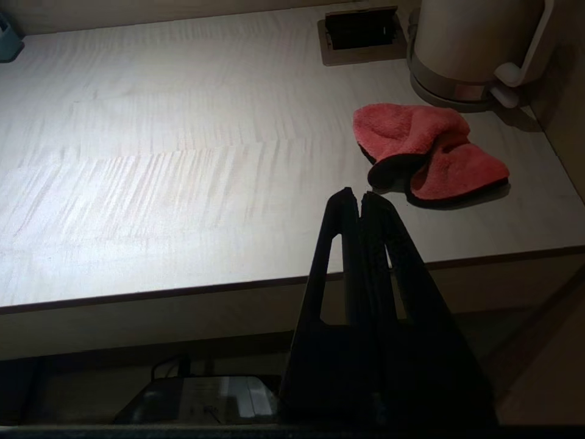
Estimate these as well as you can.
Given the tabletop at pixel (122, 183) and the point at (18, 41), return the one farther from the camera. point at (18, 41)
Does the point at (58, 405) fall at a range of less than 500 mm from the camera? no
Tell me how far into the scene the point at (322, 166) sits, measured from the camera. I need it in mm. 485
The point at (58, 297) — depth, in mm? 435
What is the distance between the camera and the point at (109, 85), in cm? 63.1
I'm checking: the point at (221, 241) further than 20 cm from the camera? yes
